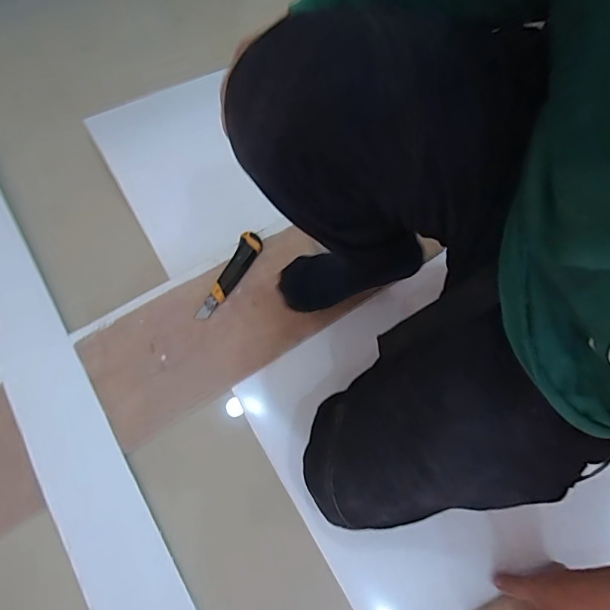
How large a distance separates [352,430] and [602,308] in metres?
0.27

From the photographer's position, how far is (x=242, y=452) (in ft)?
3.30

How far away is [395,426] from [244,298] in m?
0.34

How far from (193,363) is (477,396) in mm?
401

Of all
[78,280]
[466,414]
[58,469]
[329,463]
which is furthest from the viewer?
[78,280]

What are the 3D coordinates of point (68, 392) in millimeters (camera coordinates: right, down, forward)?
(-365, 135, 666)

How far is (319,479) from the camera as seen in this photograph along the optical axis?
53.9 centimetres

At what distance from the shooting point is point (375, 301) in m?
0.75

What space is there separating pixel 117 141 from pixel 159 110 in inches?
4.29

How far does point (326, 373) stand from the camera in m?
0.70

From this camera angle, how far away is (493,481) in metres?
0.46

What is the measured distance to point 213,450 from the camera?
988 mm

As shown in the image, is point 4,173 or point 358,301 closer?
point 358,301

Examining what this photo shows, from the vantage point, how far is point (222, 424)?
3.338 feet

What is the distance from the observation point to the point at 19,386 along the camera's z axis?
632 mm

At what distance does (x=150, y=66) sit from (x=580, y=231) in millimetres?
1503

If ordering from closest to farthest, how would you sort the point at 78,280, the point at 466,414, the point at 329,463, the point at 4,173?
the point at 466,414
the point at 329,463
the point at 4,173
the point at 78,280

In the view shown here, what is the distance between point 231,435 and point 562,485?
0.70m

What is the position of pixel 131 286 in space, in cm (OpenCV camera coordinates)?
(-39.5, -4.0, 98.5)

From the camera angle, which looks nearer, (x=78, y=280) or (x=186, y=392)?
(x=186, y=392)

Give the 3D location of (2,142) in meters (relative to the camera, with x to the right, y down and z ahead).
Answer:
(-0.605, -0.323, 0.843)

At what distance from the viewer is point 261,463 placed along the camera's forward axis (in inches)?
39.53

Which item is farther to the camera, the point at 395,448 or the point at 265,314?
the point at 265,314
